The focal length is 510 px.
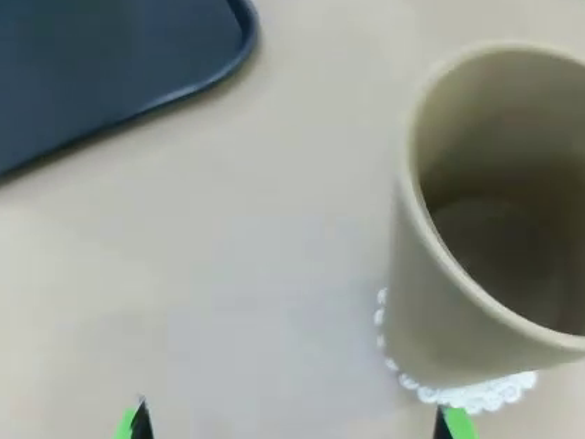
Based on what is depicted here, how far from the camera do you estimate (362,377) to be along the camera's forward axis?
24.9cm

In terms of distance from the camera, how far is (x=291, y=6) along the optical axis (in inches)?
14.38

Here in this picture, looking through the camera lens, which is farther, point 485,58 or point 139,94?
point 139,94

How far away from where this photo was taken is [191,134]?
0.319 meters

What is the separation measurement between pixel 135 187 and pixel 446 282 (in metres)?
0.238

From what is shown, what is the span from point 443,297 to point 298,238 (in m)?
0.169

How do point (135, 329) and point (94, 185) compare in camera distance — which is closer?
point (135, 329)

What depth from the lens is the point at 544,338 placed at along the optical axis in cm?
9.7

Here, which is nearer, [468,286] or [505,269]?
[468,286]

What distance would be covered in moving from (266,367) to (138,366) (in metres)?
0.070

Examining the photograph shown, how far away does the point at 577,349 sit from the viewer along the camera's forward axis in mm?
96

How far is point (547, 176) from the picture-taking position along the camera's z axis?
0.559 ft

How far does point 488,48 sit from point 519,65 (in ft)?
0.042

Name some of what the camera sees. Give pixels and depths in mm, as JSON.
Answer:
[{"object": "cup", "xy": [540, 214], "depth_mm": 187}]

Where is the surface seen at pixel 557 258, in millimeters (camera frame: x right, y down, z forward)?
(107, 13, 187)

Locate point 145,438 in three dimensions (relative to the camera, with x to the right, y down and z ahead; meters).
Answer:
(-0.040, 0.059, 0.125)

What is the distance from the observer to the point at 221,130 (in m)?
0.318

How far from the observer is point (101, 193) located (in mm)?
305
